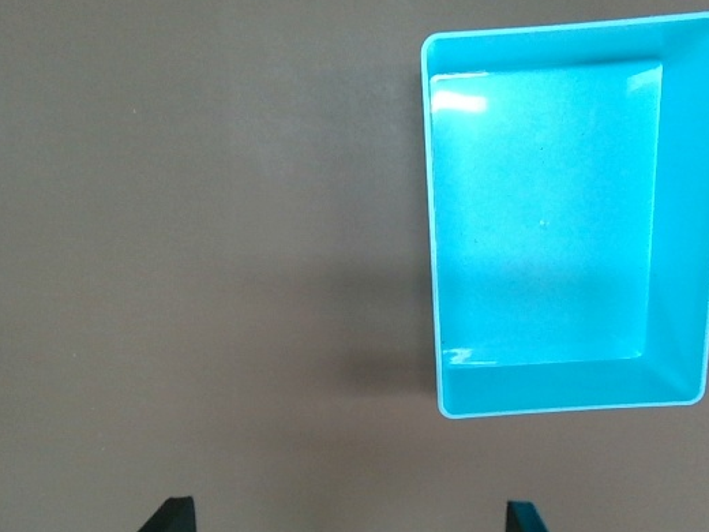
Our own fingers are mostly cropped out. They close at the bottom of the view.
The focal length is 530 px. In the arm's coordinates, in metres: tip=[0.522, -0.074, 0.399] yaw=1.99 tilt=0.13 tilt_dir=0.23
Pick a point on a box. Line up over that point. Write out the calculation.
Box: pixel (578, 218)
Where the gripper would land: (385, 288)
Gap right in the image ≈ 0.193 m
Gap up in the image ≈ 0.070 m
Image right, in the arm's axes = (cos(yaw), sin(yaw)) = (cos(1.99), sin(1.99)) = (-0.407, 0.913)
Image up, in the arm's axes = (-sin(yaw), cos(yaw)) = (-0.913, -0.407)
Move = gap right × image right + gap up × image up = 0.193 × (-0.407, 0.913) + 0.070 × (-0.913, -0.407) = (-0.142, 0.148) m
Goal = tip + move = (0.522, -0.074) + (-0.142, 0.148) = (0.380, 0.074) m
Length of the move = √((-0.142)² + 0.148²) = 0.205 m
Lined up before the move (within 0.02 m)? 0.205 ≥ 0.02, so no
